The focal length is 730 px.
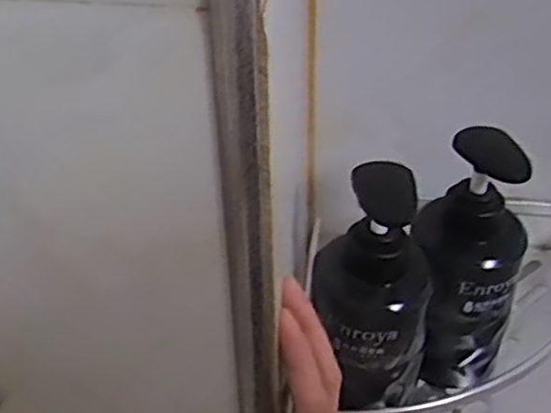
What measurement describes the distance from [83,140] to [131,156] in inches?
0.74

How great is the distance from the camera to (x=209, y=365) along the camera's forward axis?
13.41 inches

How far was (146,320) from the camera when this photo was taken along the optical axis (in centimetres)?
33.0

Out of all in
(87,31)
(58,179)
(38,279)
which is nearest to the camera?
(87,31)

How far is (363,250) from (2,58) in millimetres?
213

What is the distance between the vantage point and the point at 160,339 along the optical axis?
337 millimetres

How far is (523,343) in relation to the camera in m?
0.52

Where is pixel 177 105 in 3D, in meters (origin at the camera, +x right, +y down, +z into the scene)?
(-0.034, -0.035, 0.257)

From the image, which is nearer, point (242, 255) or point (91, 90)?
point (91, 90)

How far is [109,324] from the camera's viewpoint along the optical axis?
33.5cm

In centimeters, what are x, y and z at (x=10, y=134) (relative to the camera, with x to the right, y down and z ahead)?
(-10.0, -2.7, 28.2)

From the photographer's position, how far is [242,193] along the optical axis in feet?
0.91

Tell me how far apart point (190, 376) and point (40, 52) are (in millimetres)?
167

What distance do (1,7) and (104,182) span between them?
0.238ft

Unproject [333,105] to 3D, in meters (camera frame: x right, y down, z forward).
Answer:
(0.046, -0.080, 0.573)

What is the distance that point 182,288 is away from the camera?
0.31 meters

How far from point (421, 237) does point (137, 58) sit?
22.9 centimetres

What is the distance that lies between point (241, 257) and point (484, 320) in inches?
8.41

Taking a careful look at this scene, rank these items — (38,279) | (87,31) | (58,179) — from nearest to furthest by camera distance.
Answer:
(87,31) → (58,179) → (38,279)

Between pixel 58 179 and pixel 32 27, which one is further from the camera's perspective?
pixel 58 179

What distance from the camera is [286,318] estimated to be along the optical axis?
0.34 meters

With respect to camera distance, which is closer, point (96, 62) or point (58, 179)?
point (96, 62)

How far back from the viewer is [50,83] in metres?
0.26
